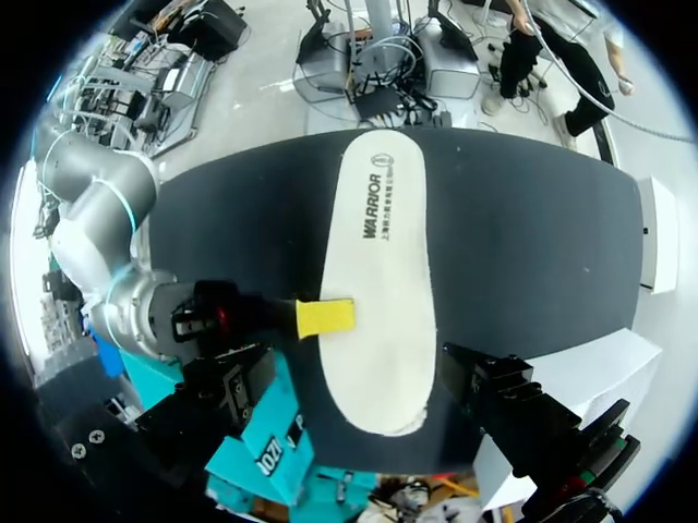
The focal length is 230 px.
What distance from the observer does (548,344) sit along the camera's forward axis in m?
0.273

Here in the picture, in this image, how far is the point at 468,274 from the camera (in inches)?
11.37

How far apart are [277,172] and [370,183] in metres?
0.221

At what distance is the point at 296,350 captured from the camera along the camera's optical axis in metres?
0.353

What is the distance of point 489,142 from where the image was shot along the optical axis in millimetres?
256

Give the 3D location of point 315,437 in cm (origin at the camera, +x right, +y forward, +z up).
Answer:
(-8.5, 37.8, -35.0)

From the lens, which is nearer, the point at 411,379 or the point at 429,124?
the point at 411,379

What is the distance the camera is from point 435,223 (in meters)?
0.289

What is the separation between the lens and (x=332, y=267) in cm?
16.2

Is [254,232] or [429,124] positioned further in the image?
[429,124]

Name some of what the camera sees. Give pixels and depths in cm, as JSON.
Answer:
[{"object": "whole pale sole", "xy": [377, 283], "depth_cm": 15.7}]

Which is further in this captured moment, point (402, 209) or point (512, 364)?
point (402, 209)

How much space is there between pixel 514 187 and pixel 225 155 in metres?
1.478

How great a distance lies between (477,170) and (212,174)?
0.445m

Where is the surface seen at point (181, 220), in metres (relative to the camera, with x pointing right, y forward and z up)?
(-0.365, 0.370, 0.100)

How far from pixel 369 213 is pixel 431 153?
7.46 inches

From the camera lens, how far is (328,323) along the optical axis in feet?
0.483

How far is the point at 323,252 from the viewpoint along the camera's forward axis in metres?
0.321
